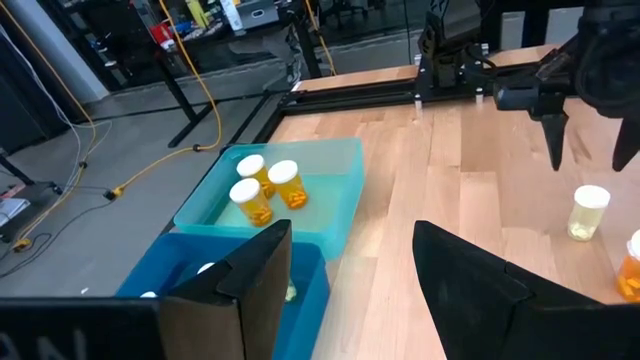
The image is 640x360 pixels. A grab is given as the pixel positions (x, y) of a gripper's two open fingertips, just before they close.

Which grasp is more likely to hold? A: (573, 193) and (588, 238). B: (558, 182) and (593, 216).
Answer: A

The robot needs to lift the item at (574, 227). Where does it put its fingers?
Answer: [[557, 208], [616, 223]]

